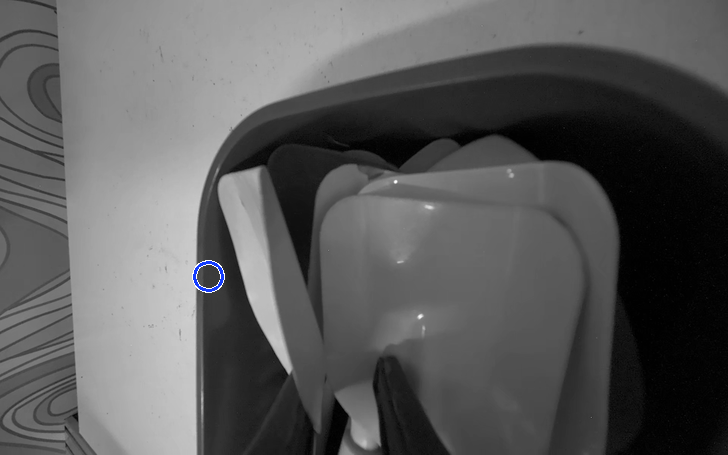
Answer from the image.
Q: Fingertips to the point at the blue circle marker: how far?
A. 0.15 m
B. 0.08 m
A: B. 0.08 m
